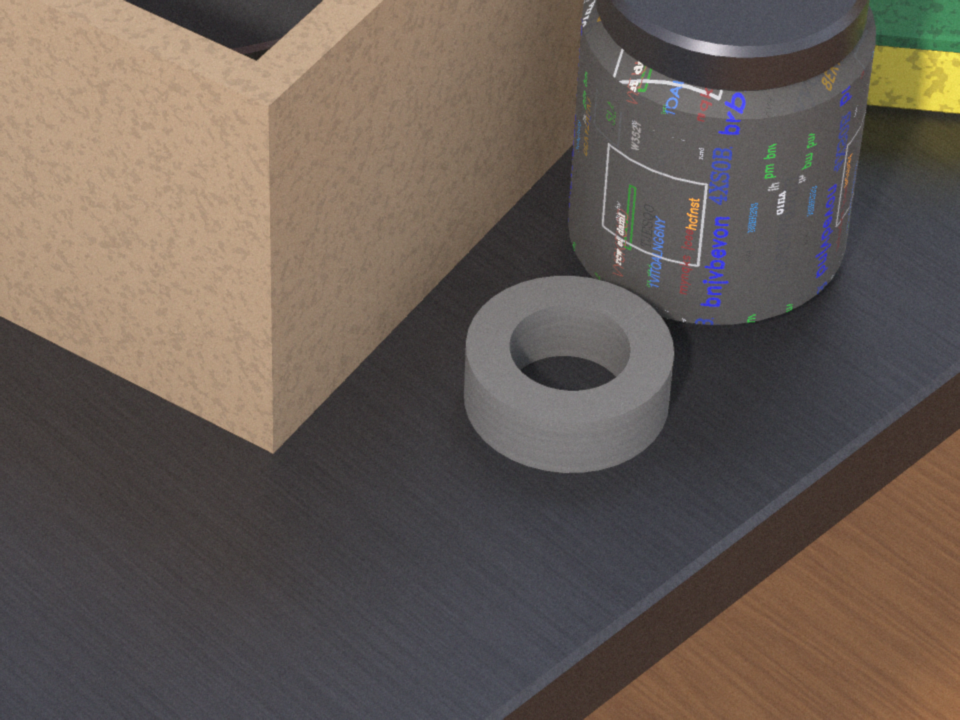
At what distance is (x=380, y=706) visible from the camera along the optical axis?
861 mm

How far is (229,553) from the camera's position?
2.934 feet

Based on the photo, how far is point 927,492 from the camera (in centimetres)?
192.9

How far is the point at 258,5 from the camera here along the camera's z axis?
3.408 ft

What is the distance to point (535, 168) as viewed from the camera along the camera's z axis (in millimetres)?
993

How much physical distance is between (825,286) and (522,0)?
0.118 m

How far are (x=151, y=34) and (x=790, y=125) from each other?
16.9 centimetres

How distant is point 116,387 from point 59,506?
4.5cm

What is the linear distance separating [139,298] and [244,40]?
14.1 cm

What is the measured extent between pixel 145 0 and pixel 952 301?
256 mm

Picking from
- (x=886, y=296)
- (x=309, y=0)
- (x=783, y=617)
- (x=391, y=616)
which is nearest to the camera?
(x=391, y=616)

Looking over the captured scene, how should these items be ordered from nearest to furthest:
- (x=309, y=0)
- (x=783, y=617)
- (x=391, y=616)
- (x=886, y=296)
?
(x=391, y=616), (x=886, y=296), (x=309, y=0), (x=783, y=617)

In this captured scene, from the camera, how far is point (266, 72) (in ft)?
2.768

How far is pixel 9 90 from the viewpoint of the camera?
0.889 metres

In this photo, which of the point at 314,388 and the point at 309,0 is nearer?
the point at 314,388

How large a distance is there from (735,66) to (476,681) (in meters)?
0.169

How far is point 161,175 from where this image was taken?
875 millimetres

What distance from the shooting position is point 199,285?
89.3cm

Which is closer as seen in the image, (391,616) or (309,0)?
(391,616)

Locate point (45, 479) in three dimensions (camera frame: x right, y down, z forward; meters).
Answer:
(-0.113, 0.031, 0.911)

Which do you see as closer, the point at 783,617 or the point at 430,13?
the point at 430,13

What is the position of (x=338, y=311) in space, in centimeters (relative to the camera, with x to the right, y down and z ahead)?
(-3.7, -1.3, 91.8)

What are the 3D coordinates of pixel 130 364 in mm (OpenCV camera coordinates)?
(-93, 1, 932)
